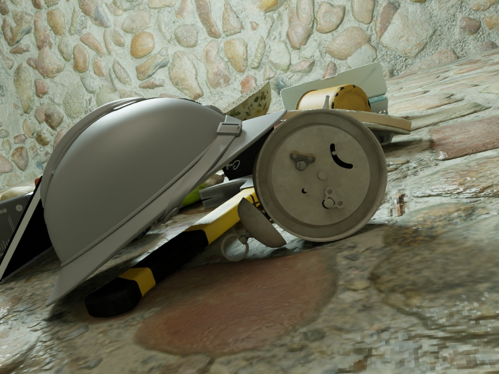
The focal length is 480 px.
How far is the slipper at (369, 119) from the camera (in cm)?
75.3
